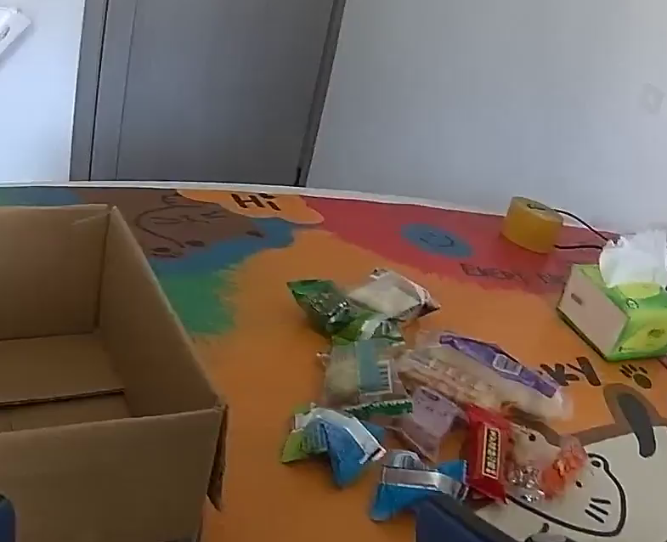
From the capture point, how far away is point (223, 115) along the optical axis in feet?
6.90

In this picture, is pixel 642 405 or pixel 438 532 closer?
pixel 438 532

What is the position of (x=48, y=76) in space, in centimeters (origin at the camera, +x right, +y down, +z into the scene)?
(-85.1, -62.8, 176.3)

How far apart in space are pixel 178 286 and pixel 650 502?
41.2cm

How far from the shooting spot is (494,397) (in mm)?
437

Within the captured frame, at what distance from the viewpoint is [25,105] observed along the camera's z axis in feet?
5.82

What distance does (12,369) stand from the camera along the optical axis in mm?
348

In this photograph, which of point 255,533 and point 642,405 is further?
point 642,405

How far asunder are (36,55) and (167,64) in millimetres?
424

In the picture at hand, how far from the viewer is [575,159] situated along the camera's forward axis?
4.029 feet

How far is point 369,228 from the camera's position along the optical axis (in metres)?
0.73

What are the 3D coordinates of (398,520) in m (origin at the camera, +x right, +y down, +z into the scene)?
(0.041, 0.139, 0.339)

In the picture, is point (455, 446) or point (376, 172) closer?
point (455, 446)

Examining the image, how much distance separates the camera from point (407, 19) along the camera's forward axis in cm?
174.6

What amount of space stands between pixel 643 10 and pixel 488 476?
3.447 feet

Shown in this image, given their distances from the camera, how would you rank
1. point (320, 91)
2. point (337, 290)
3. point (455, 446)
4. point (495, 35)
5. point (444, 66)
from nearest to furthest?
point (455, 446), point (337, 290), point (495, 35), point (444, 66), point (320, 91)

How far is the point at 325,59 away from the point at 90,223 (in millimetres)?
1929

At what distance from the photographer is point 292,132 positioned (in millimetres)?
2244

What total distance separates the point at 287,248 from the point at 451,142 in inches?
42.66

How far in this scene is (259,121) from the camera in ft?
7.12

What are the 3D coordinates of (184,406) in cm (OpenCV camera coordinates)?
(-6.6, 6.0, 27.3)

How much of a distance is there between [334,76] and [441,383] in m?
1.87

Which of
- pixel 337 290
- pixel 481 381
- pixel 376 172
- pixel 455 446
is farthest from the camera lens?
pixel 376 172
